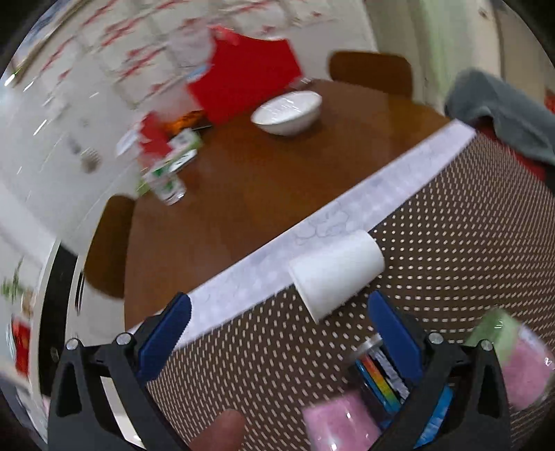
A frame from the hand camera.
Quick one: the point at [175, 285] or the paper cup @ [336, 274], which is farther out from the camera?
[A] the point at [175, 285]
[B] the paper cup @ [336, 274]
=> A
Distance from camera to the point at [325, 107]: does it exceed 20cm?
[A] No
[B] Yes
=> B
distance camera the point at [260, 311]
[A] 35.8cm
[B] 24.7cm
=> B
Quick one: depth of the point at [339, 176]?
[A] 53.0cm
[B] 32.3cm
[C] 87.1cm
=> B
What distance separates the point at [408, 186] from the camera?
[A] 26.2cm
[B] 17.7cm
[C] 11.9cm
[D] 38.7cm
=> A
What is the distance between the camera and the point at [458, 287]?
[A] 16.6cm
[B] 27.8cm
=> A
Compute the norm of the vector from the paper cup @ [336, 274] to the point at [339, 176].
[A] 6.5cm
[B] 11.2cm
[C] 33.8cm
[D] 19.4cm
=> D
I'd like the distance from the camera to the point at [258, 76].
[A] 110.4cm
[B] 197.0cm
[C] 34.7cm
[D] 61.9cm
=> D
